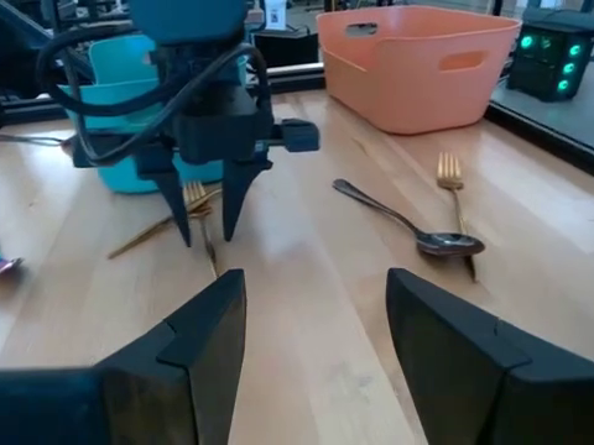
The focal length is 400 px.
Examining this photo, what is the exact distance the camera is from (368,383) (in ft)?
0.736

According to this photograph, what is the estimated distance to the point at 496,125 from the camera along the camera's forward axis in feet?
1.754

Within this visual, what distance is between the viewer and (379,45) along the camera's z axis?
0.452 meters

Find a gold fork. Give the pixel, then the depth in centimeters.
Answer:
(449,173), 41.5 centimeters

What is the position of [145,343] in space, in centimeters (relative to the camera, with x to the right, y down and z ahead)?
(-2.5, 2.0, 6.4)

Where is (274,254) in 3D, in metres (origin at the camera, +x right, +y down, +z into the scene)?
(-0.019, 0.026, 0.325)

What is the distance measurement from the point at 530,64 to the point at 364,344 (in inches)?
151.11

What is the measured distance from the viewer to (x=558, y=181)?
0.407 metres

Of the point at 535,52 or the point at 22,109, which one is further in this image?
the point at 535,52

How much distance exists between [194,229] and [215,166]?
0.086 metres

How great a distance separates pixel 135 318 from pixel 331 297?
0.135 metres

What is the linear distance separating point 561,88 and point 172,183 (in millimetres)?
3727

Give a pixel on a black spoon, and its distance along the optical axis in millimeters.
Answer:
[412,229], 341 millimeters

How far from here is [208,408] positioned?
67 mm

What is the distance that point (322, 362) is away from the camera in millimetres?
236

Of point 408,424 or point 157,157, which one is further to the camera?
point 157,157

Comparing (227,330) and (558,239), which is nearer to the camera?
(227,330)

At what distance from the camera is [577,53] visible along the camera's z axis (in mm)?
3078

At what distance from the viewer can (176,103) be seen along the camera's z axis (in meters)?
0.239
